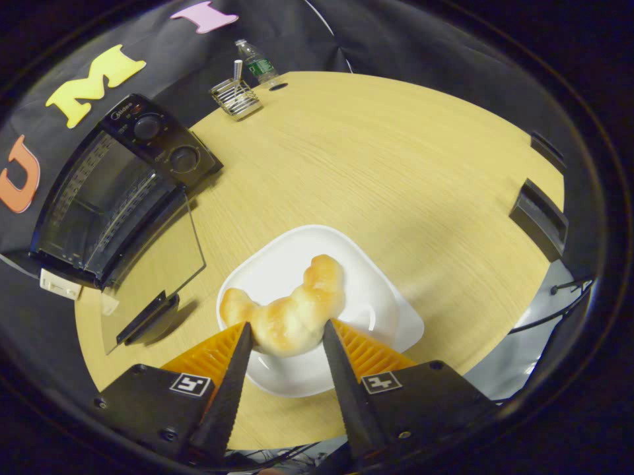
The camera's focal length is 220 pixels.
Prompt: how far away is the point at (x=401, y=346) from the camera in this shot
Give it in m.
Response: It's 0.126 m away.

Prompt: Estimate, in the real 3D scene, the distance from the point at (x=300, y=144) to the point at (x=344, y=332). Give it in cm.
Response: I'd say 25.3 cm.

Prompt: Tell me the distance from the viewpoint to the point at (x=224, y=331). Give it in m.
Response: The point at (x=224, y=331) sits about 0.112 m away.

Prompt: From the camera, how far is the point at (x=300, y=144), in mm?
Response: Depth: 258 mm.

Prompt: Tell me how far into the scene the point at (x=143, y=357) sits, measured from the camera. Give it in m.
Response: I'd estimate 0.166 m.

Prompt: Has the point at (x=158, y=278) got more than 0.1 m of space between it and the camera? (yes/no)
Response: yes

